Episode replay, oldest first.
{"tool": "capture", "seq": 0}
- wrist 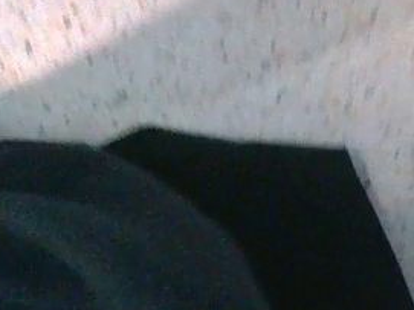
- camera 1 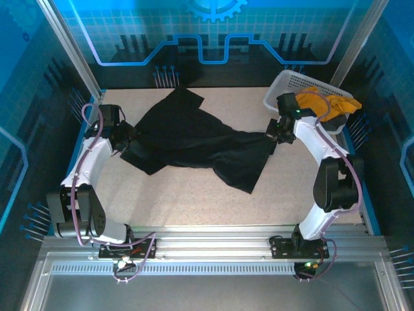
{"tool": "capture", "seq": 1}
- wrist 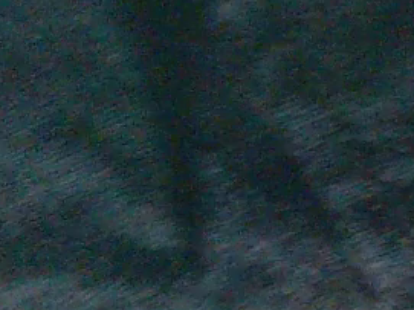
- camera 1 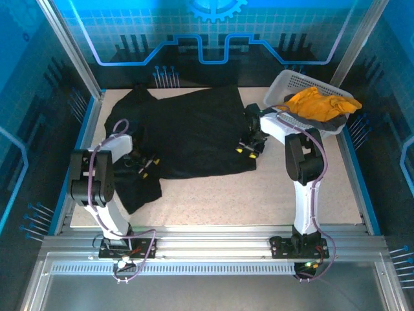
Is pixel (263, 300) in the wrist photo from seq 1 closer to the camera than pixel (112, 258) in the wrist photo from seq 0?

Yep.

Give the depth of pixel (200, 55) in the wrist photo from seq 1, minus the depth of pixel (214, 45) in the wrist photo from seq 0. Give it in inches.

-6.3 in.

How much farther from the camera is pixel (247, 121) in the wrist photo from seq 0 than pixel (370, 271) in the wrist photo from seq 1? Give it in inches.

6.0 in.

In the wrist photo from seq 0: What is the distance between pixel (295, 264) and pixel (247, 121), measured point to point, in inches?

2.2 in.

